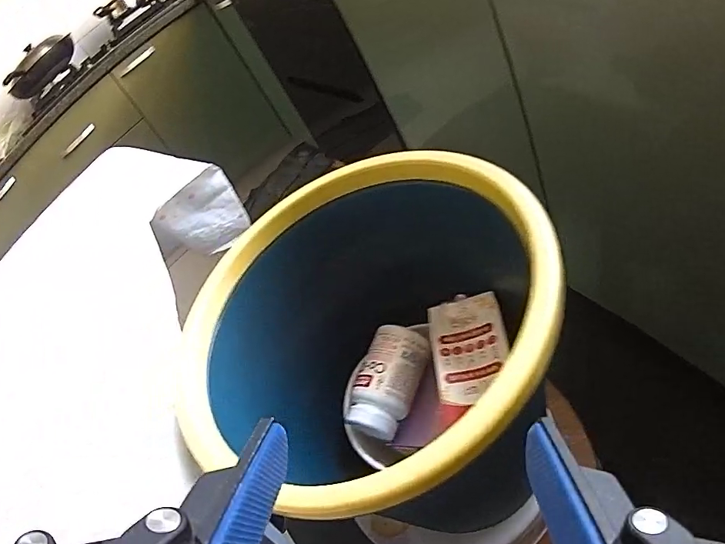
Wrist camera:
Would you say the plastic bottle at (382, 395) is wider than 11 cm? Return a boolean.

false

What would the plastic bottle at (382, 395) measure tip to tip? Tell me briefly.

The estimate for the length of the plastic bottle at (382, 395) is 8.7 cm.

